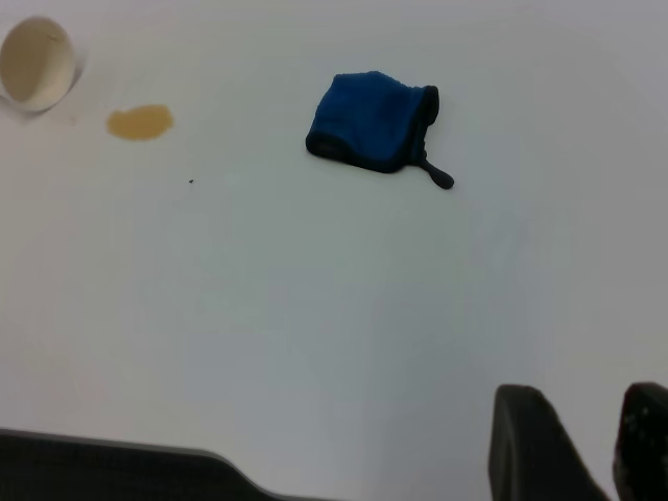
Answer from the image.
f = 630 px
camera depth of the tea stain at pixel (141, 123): 25 inches
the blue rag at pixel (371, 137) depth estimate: 24 inches
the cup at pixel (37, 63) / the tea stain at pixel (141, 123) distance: 5 inches
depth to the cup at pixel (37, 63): 26 inches
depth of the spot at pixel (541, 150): 24 inches
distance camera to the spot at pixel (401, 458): 18 inches
